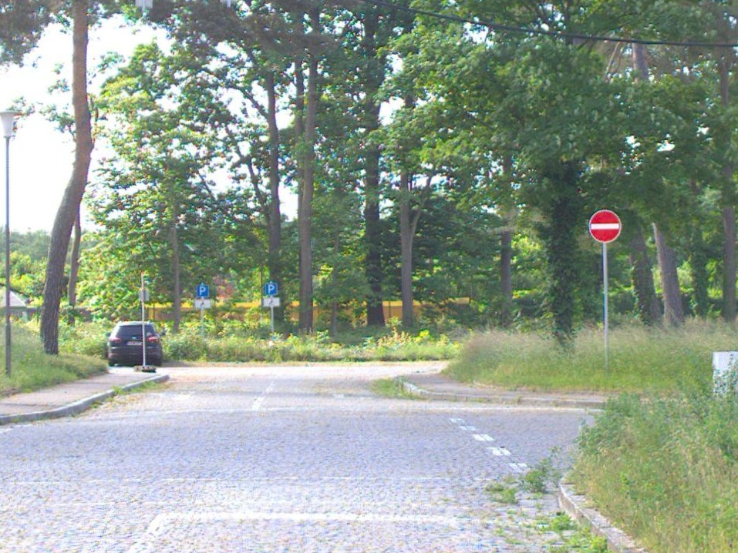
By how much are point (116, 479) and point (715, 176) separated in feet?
98.1

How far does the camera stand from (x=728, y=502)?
1748 cm

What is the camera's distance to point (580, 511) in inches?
821

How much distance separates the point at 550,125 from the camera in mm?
51866

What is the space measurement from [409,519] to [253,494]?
2.59m

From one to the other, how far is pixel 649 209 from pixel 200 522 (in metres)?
36.1

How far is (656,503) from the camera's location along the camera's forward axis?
18284 millimetres

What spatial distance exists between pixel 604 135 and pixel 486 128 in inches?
163

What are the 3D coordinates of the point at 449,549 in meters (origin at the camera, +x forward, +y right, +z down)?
(17.31, 0.53, 1.78)

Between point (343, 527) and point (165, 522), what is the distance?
1.32 m

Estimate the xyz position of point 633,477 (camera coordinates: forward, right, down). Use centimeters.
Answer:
(2019, 202, 153)

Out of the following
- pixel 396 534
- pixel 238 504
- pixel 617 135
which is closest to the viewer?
pixel 396 534

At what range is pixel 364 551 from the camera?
55.6 ft

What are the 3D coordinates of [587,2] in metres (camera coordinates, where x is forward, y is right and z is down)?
(53.55, 4.40, -5.50)

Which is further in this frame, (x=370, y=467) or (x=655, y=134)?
(x=655, y=134)

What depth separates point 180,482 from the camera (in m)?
23.9

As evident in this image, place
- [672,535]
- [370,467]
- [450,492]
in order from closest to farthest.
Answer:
[672,535], [450,492], [370,467]

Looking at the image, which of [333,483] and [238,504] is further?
[333,483]

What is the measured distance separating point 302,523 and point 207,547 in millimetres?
2125

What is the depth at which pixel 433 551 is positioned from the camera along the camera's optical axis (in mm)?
17012

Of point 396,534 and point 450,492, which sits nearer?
point 396,534

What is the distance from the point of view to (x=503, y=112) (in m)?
53.6

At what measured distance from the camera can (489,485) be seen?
23.2 m
